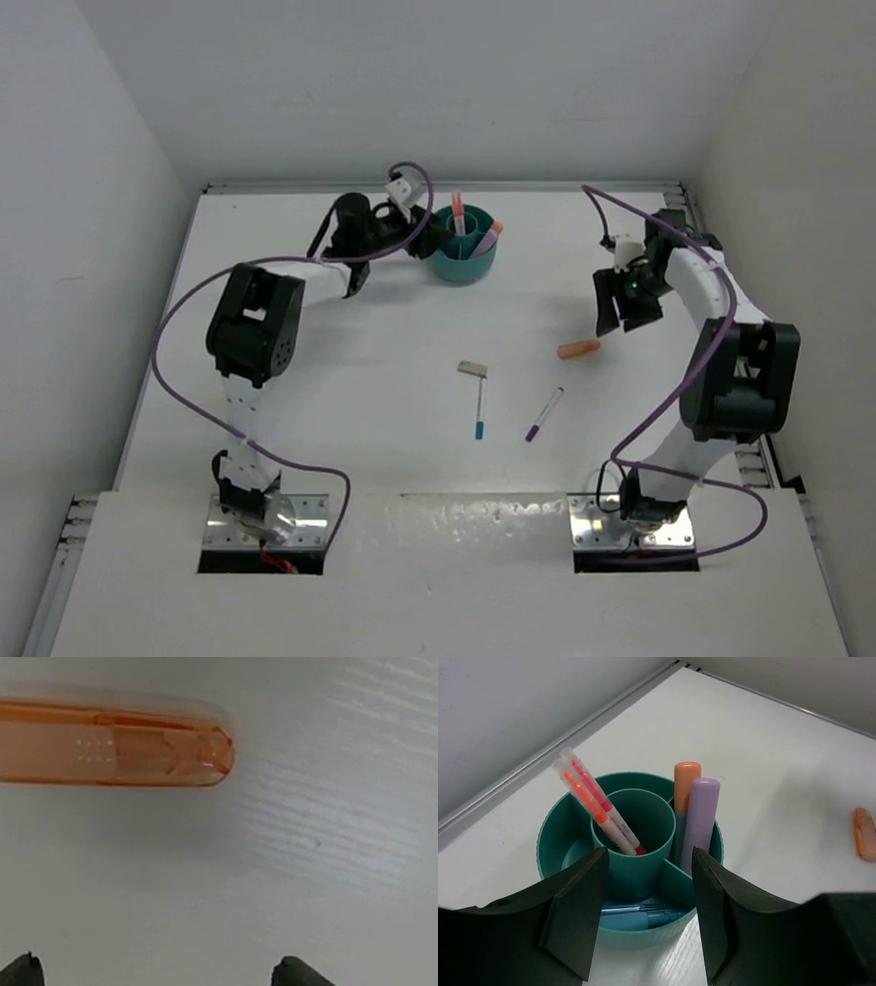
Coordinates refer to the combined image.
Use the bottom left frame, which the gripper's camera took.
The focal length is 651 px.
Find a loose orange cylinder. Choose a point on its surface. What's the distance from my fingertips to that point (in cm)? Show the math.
Where the fingertips would meet: at (156, 969), depth: about 14.9 cm
Loose orange cylinder: at (102, 744), depth: about 20.5 cm
Forward = object depth - fingertip depth = 20.5 - 14.9 = 5.6 cm
Right of the fingertips: about -1.8 cm
Down from the fingertips: about -6.3 cm
Total distance = sqrt(forward^2 + right^2 + down^2) = sqrt(5.6^2 + (-1.8)^2 + (-6.3)^2) = 8.6 cm
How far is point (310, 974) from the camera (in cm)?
12.9
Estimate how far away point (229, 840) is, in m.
0.23
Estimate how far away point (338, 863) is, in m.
0.23
